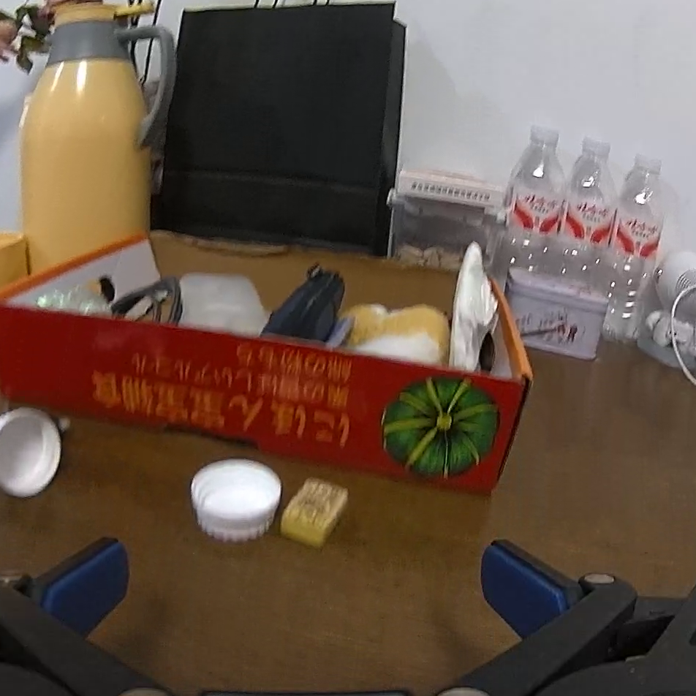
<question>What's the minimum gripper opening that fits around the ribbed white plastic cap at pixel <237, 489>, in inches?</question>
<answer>Around 1.6 inches</answer>
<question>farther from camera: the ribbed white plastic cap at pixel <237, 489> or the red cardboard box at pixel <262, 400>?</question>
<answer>The red cardboard box</answer>
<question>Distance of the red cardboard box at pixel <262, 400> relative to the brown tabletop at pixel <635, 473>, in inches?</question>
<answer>Around 9.9 inches</answer>
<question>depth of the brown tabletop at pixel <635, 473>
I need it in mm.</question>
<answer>Around 316 millimetres</answer>
